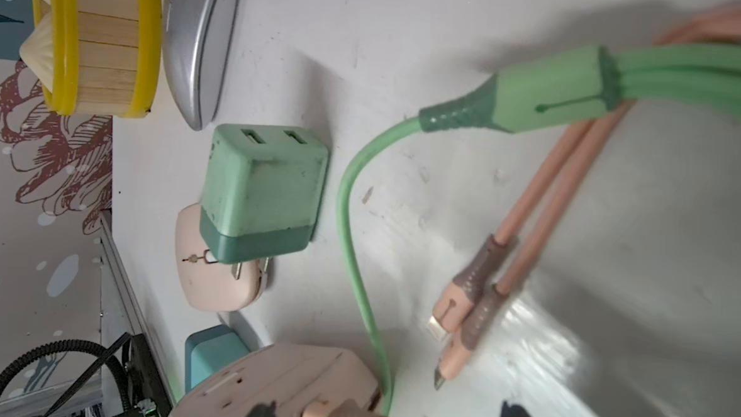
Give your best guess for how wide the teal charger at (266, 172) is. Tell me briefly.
About 4.4cm, judging by the image.
